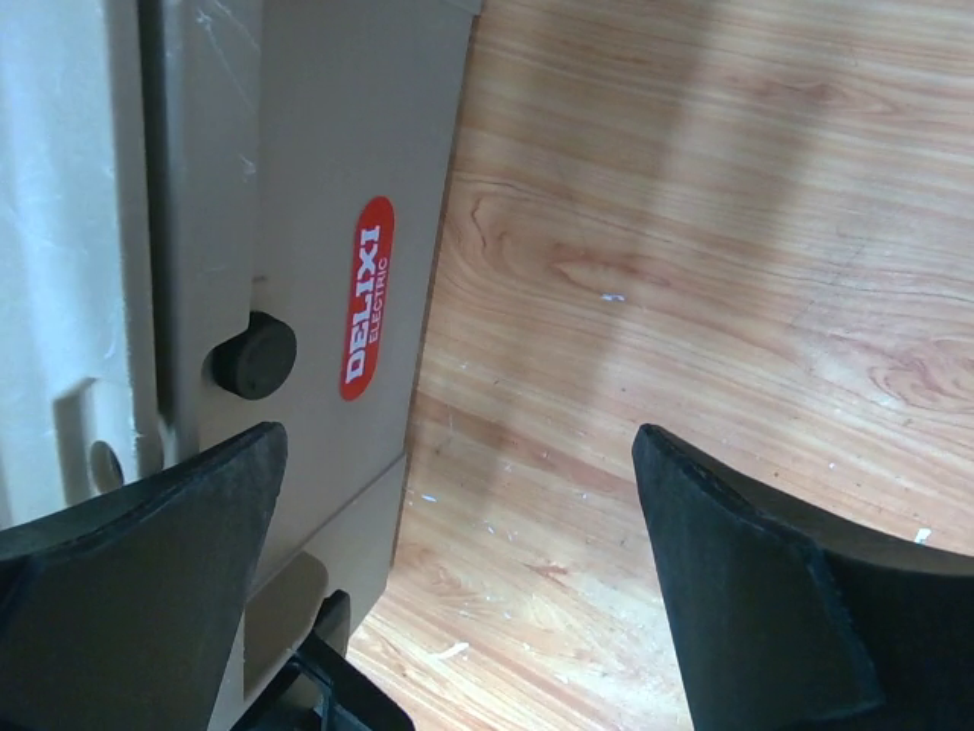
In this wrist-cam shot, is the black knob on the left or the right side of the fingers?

Left

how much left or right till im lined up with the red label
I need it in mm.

35 mm left

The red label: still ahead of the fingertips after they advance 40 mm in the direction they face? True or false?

True

